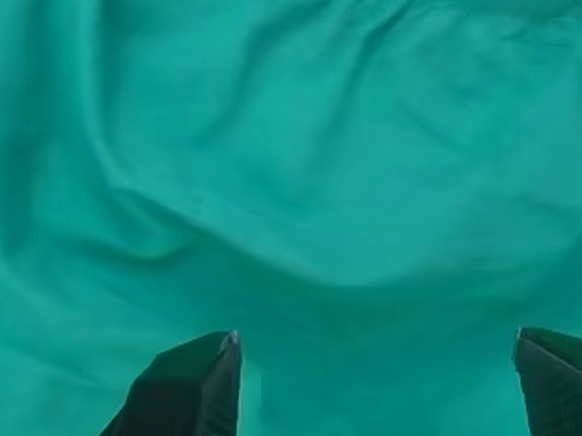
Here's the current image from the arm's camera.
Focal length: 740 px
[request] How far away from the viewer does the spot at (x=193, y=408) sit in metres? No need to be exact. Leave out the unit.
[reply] 0.07
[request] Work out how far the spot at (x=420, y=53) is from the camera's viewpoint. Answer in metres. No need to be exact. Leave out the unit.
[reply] 0.20
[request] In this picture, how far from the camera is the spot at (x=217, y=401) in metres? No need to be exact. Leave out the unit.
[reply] 0.08
